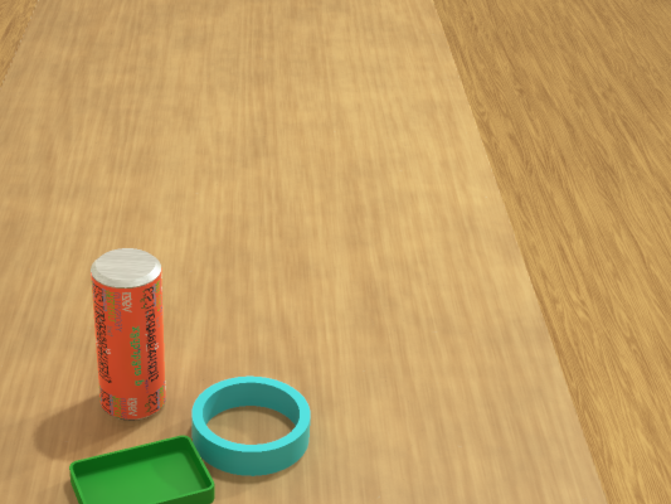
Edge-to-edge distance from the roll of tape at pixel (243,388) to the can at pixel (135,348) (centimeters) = 3.1
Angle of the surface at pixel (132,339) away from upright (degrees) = 0
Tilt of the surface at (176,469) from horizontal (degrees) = 0
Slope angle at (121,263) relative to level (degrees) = 0
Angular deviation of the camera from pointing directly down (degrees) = 58
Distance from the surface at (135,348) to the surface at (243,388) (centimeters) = 10.3
